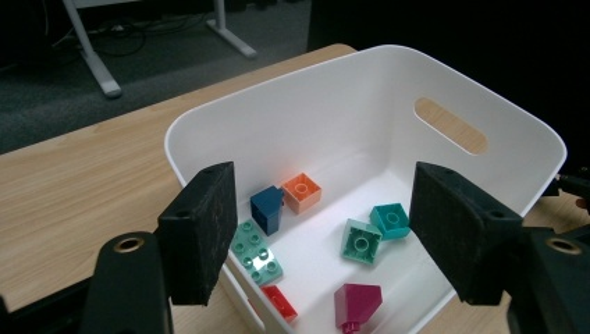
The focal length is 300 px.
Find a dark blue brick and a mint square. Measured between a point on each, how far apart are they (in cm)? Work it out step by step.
Dark blue brick: at (269, 206), depth ~ 29.1 cm
Mint square: at (361, 241), depth ~ 29.7 cm
Gap across the image ~ 9.6 cm
Depth gap = 29.7 - 29.1 = 0.6 cm
Distance = sqrt(gap across the image**2 + depth gap**2) = sqrt(9.6**2 + 0.6**2) = 9.6 cm
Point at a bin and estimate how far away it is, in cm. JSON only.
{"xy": [334, 118], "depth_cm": 32.2}
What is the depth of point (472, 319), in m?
0.28
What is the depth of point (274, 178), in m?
0.32
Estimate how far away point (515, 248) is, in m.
0.07
